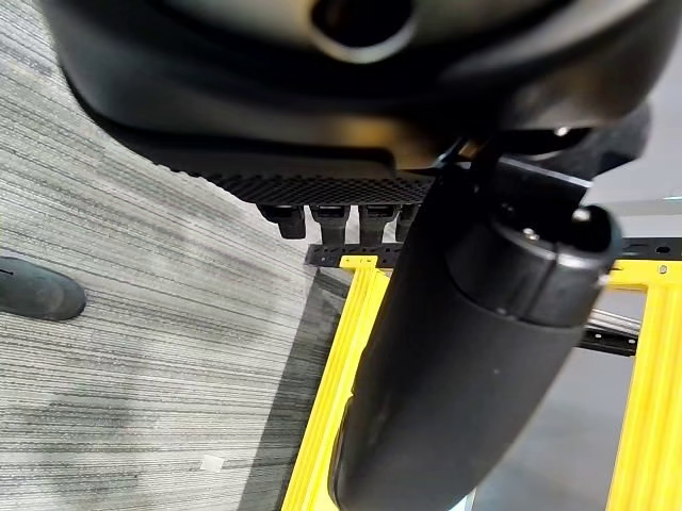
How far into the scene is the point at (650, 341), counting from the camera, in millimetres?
Estimated at 303 millimetres.
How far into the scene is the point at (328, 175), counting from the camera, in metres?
It's roughly 0.076 metres from the lens.
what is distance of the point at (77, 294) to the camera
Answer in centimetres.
About 44.5 centimetres.
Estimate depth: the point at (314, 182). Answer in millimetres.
The point at (314, 182) sits about 83 millimetres away.
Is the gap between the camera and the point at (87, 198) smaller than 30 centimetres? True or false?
false
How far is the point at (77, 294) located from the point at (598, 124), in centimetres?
Around 58.6 centimetres, point to point.
